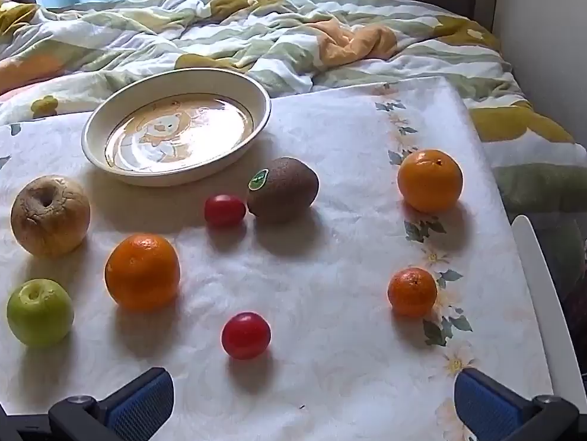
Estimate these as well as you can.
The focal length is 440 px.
Wedging a spacer between the wrinkled brown apple and the kiwi, should it be placed just right or left of the kiwi in the image?
A: left
B: right

A

If this photo were mirrored by mistake, on which side of the wrinkled brown apple would the kiwi appear, right or left?
A: right
B: left

B

